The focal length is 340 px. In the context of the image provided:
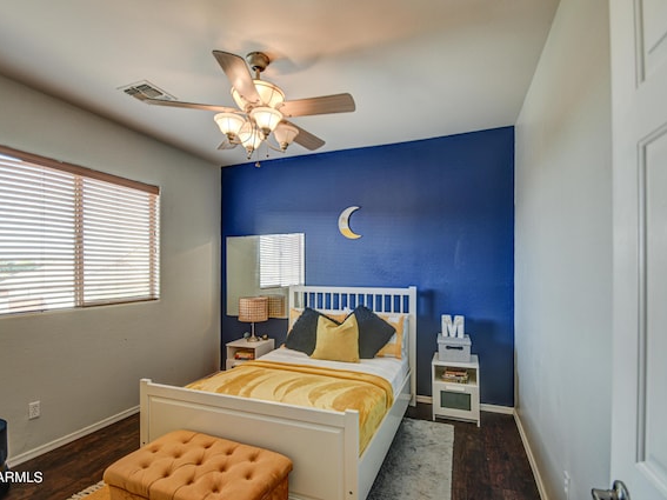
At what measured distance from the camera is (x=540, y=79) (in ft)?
7.02

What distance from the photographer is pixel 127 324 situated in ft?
10.4

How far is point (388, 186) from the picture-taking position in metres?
3.68

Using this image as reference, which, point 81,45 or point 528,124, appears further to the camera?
point 528,124

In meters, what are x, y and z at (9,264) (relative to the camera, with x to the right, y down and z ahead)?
(-2.30, 0.10, 2.40)

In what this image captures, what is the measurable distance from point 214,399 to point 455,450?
1.85 meters

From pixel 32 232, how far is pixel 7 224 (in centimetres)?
16

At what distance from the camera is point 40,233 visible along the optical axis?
2.56 meters

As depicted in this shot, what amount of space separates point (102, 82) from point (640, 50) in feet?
9.72

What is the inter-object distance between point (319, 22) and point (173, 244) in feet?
9.31

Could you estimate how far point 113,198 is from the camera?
3.13m

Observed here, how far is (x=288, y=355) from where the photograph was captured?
3.19 meters

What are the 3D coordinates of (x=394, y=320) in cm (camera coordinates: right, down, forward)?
(61, 70, 331)

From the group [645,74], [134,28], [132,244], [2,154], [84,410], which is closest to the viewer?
[645,74]

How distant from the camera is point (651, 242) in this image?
64 cm

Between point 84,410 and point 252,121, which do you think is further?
point 84,410

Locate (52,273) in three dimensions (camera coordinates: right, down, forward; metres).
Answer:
(-2.20, 0.18, 2.64)

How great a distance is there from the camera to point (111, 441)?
2717mm

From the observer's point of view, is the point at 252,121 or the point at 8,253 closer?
the point at 252,121

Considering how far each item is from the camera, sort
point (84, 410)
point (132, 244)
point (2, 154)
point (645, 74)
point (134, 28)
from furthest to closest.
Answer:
point (132, 244) > point (84, 410) > point (2, 154) > point (134, 28) > point (645, 74)

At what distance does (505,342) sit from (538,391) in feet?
3.39

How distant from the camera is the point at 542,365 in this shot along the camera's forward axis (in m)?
2.10

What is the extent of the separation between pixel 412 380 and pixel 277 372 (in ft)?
4.93
